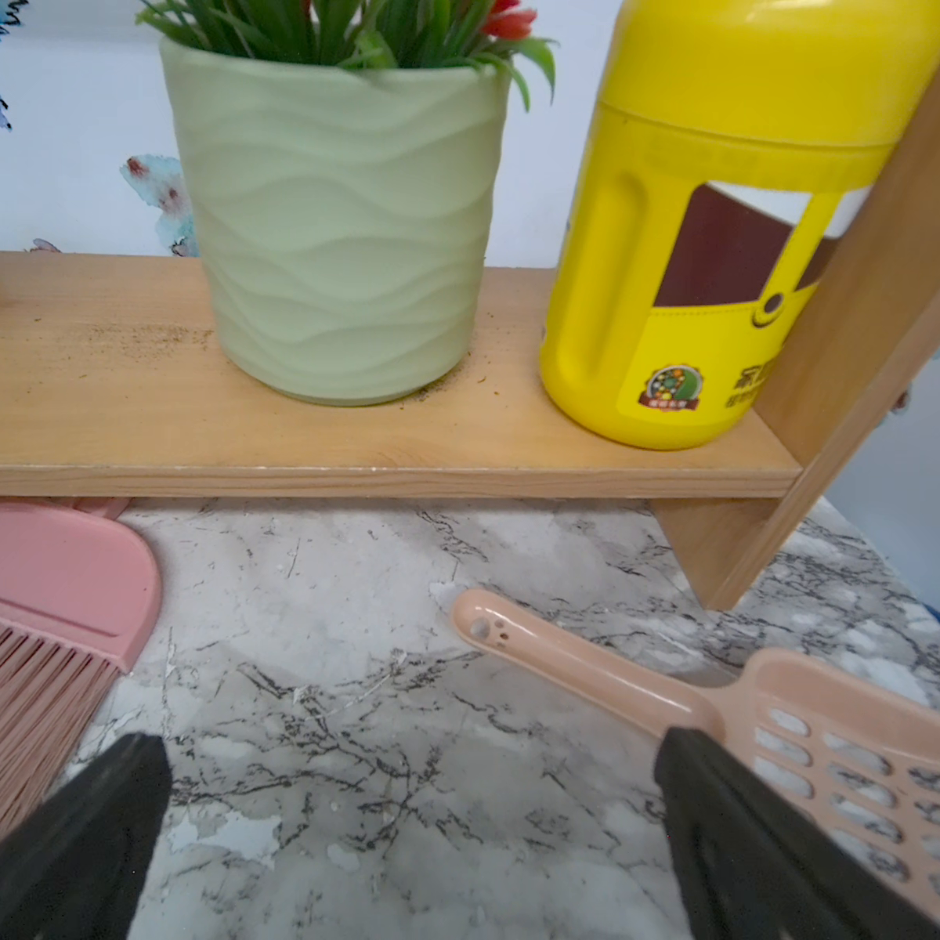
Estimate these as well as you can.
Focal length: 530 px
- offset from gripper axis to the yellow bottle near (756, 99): right 79 mm; up 104 mm
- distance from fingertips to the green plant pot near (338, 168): 129 mm
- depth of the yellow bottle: 117 mm
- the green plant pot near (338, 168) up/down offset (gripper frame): up 92 mm
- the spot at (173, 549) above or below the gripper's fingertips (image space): above
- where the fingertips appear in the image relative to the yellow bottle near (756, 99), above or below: below
